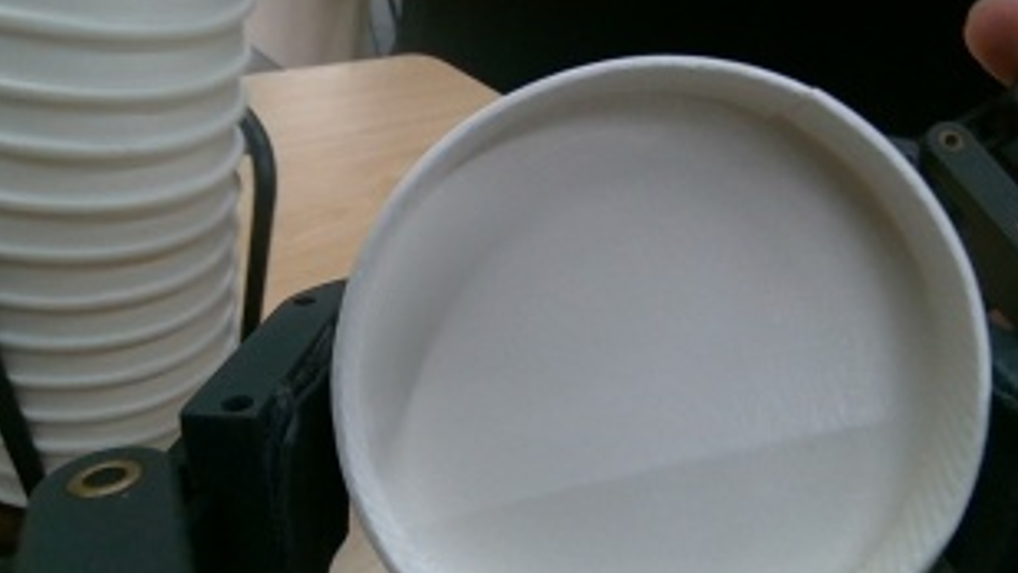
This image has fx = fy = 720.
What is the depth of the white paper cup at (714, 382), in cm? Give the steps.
True span ≈ 6.9 cm
Edge pixels: (334, 382), (986, 382)
Span in the image = 986 - 334 = 652 px
Distance from the camera = focal length * true span / span in the image = 720 * 6.9 / 652 = 7.6 cm
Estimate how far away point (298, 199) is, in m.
0.42
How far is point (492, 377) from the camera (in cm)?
8.2
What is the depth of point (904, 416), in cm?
7.9
